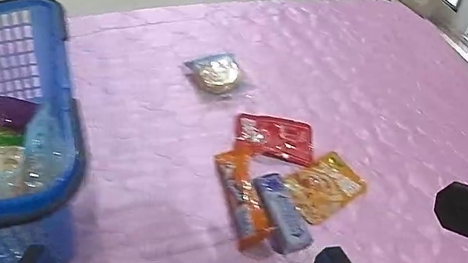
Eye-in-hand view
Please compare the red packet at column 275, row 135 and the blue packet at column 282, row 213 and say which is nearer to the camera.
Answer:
The blue packet
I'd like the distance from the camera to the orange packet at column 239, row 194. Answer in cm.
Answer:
36.6 centimetres
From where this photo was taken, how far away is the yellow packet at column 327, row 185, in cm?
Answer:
39.1 centimetres
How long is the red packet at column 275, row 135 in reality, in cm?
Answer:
9.1 centimetres
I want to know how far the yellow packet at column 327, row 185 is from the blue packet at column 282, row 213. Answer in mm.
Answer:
75 millimetres
